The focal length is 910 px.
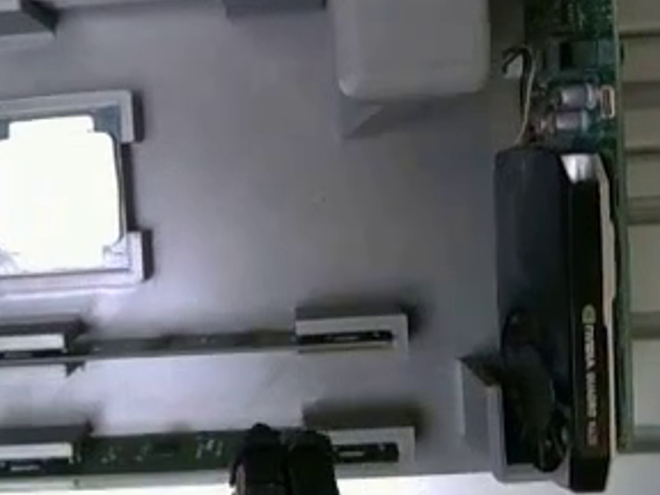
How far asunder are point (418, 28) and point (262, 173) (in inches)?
5.59

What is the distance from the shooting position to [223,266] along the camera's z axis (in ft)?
0.998

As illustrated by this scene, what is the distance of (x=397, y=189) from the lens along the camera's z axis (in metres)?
0.304

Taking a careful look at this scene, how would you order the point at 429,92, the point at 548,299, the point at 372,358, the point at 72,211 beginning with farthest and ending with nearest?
the point at 372,358 > the point at 72,211 > the point at 548,299 > the point at 429,92

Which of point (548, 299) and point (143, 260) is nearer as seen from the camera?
point (548, 299)

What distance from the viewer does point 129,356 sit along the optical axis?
0.290m

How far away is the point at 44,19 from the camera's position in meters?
0.286

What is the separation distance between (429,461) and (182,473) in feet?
0.277

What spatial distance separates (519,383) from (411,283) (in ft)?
0.169

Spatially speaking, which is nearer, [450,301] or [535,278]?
[535,278]

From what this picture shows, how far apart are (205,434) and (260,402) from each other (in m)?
0.022

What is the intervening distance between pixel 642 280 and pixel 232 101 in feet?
0.501

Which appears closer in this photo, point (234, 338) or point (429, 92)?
point (429, 92)

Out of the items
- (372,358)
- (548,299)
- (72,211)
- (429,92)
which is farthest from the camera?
(372,358)

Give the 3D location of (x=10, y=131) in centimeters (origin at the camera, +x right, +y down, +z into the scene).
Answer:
(-10.6, -3.8, 28.7)

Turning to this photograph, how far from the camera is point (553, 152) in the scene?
241mm

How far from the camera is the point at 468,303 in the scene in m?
0.307

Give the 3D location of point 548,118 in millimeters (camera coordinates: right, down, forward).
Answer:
(58, -35, 249)

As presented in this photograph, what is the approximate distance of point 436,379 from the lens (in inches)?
12.15

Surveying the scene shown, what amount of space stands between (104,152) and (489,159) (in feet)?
0.414

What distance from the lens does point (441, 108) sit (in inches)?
11.94

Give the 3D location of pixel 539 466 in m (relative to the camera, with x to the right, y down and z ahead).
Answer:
(0.058, 0.061, 0.265)

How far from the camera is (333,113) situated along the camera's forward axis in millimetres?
302
